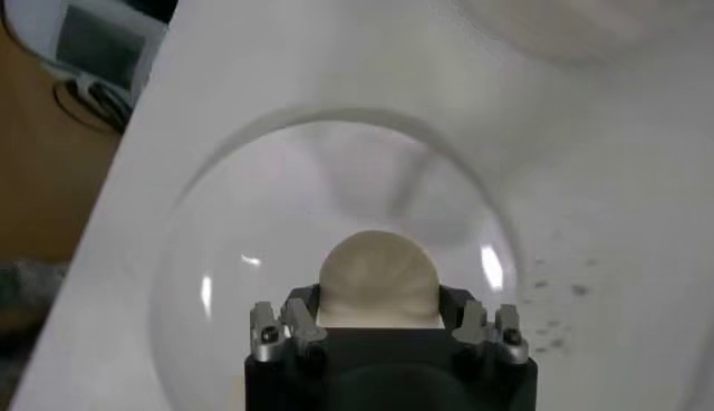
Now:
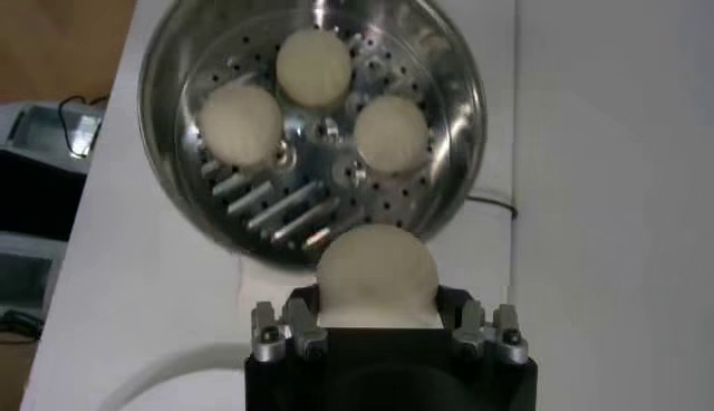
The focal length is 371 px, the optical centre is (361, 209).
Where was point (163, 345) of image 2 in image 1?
[314, 91]
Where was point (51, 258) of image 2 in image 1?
[145, 36]
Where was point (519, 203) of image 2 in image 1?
out of view
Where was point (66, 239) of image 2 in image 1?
[164, 20]
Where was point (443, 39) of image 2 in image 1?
out of view
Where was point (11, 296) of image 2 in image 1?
[102, 69]
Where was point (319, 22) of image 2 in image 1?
out of view
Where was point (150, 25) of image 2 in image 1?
out of view
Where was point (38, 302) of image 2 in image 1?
[126, 87]
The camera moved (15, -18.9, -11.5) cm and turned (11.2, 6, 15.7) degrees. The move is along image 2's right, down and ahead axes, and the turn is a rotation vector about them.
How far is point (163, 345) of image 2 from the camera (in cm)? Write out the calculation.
In image 1: (314, 91)
Lens distortion: small
With the camera's turn undone = (314, 91) rotated by (-11.2, -6, -15.7) degrees = (257, 186)
Parallax in y = 186 - 345 = -159 px
Pixels from centre = 186 - 209 = -23 px
Depth = (focal length × move down - pixels from centre × move ahead) / parallax = (371 × (-18.9) - (-23) × (-11.5)) / (-159) = (-7011.9 - 264.5) / (-159) = -7276.4 / (-159) = 45.8 cm
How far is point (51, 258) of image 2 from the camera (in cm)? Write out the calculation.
In image 1: (145, 36)
Lens distortion: small
With the camera's turn undone = (145, 36) rotated by (-11.2, -6, -15.7) degrees = (73, 177)
Parallax in y = 177 - 258 = -81 px
Pixels from centre = 177 - 209 = -32 px
Depth = (focal length × move down - pixels from centre × move ahead) / parallax = (371 × (-18.9) - (-32) × (-11.5)) / (-81) = (-7011.9 - 368) / (-81) = -7379.9 / (-81) = 91.1 cm
